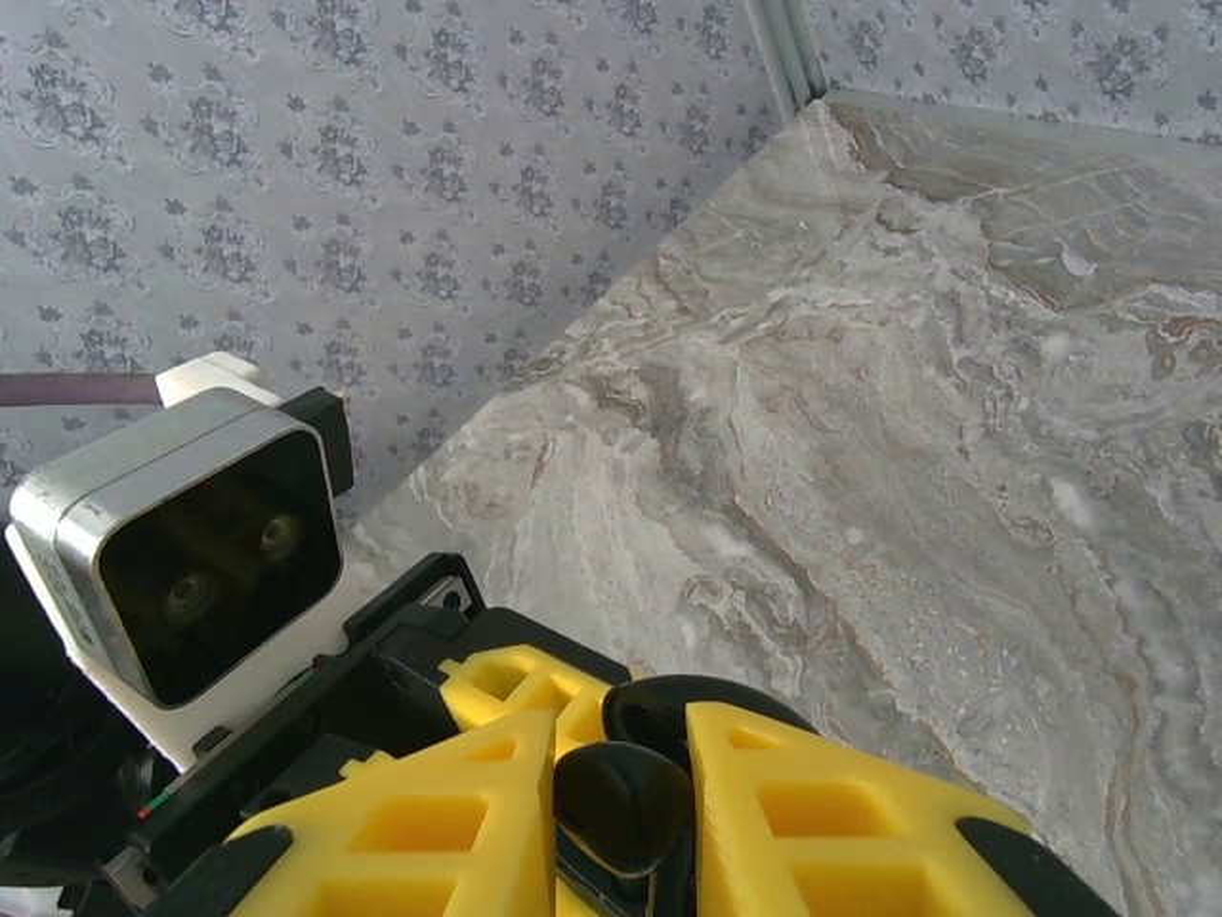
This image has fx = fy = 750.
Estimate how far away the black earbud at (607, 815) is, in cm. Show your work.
Actual size: about 1.5 cm
Endpoints: (582, 852), (653, 751)
Apparent size = sqrt((653 - 582)^2 + (852 - 751)^2) = 123 px
Distance from the camera = focal length * actual size / apparent size = 750 * 1.5 / 123 = 9.1 cm
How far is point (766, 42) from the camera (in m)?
0.736
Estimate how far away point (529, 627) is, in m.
0.164
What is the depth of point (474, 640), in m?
0.161
